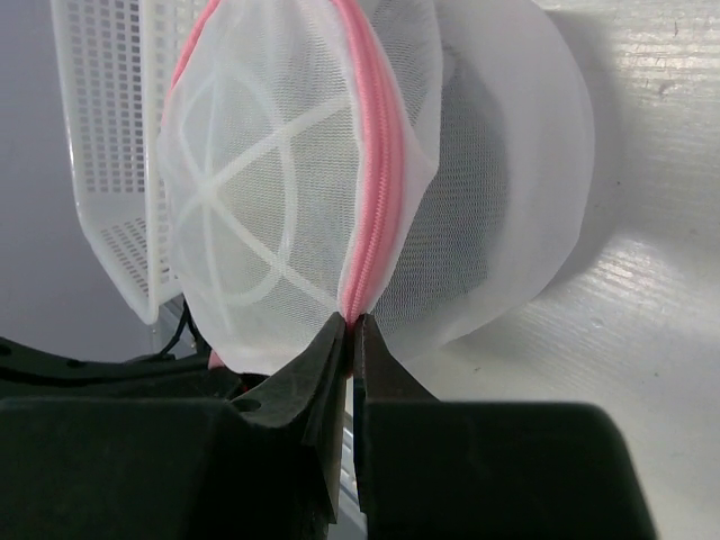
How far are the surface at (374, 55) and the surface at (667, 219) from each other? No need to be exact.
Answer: 15 cm
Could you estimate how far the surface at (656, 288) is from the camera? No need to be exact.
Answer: 20 cm
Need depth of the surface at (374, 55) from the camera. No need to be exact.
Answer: 12 cm
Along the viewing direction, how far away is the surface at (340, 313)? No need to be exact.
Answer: 13 cm
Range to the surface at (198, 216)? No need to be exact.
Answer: 18 cm
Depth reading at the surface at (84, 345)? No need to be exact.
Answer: 69 cm
